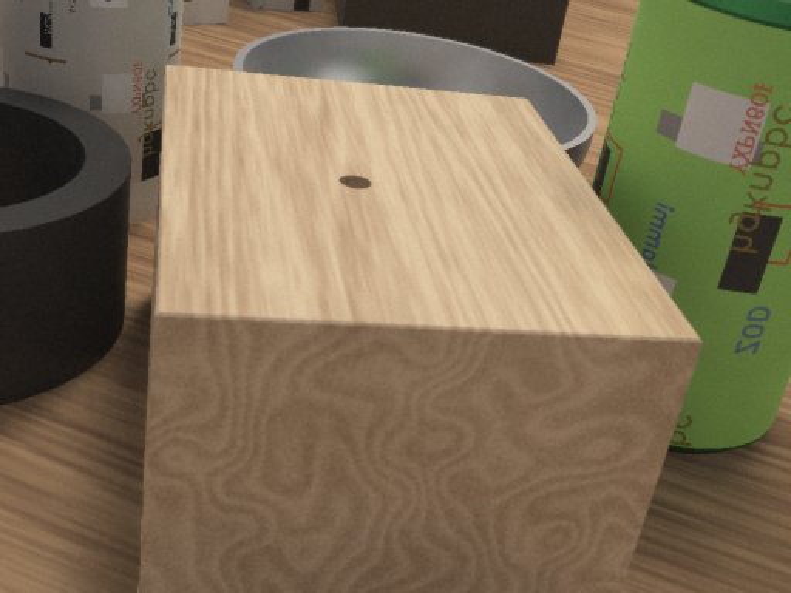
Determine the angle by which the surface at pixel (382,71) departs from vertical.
20 deg.
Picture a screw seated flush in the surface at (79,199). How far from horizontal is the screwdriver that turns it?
90 deg.
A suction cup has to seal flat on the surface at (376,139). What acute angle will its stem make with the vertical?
0 deg.
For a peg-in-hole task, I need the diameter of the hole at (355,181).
0.7 centimeters.
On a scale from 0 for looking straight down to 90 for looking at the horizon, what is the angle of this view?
61 deg.
